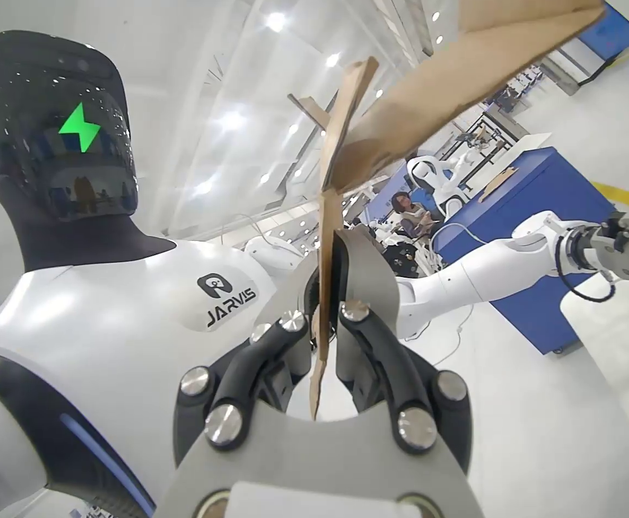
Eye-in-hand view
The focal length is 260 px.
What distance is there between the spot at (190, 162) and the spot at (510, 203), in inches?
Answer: About 181.3 in, straight-line.
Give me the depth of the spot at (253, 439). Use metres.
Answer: Somewhere near 0.059 m.
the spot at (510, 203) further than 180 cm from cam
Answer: no
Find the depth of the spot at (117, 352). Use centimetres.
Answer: Around 20.2 cm.
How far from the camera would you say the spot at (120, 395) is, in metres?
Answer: Roughly 0.189 m.
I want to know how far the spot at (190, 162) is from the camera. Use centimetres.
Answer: 437.7 cm, roughly.
